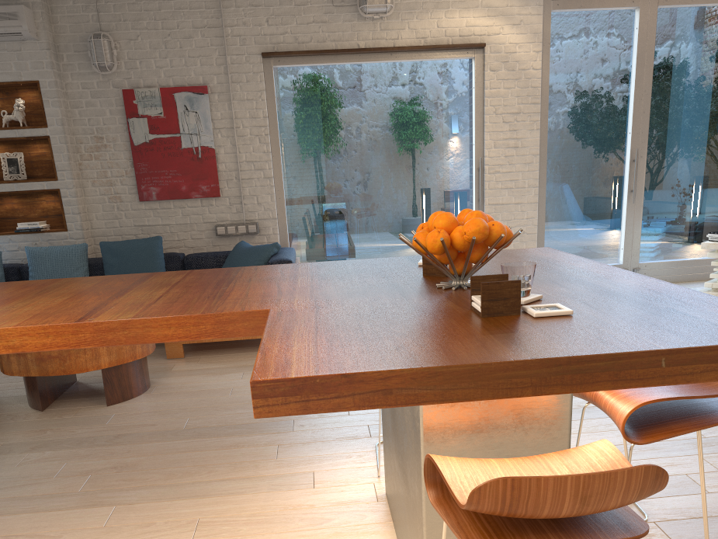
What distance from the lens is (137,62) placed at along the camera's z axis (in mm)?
6461

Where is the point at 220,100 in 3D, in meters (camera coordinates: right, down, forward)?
(-1.25, -1.48, 6.55)

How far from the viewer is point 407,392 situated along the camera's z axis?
1211 millimetres

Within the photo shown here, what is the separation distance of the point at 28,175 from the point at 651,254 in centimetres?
612

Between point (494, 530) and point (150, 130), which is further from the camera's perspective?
point (150, 130)

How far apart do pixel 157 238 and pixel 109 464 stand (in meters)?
3.28

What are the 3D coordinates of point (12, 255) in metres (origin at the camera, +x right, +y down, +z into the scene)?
(-3.17, -0.12, 6.41)

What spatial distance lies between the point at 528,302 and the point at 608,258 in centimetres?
579

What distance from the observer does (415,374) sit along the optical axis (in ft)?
3.96

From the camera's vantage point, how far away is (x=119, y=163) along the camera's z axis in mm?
6548

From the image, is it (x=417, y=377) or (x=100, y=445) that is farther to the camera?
(x=100, y=445)

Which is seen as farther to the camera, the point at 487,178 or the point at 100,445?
the point at 487,178

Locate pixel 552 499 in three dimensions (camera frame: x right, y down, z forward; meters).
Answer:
(0.32, 0.38, 1.07)

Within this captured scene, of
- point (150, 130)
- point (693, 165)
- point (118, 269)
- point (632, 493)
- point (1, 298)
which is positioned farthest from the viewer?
point (693, 165)

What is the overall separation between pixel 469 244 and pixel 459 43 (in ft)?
16.8

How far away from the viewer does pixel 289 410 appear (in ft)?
3.93

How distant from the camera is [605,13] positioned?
6806 mm

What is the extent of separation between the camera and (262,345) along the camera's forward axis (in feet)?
4.76

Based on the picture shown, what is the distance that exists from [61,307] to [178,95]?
475 centimetres

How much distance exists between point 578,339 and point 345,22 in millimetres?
5710

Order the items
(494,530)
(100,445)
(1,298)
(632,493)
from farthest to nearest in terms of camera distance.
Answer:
(100,445) > (1,298) > (494,530) > (632,493)

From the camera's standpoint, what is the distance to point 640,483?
1.09 meters

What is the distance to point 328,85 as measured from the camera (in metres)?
6.70
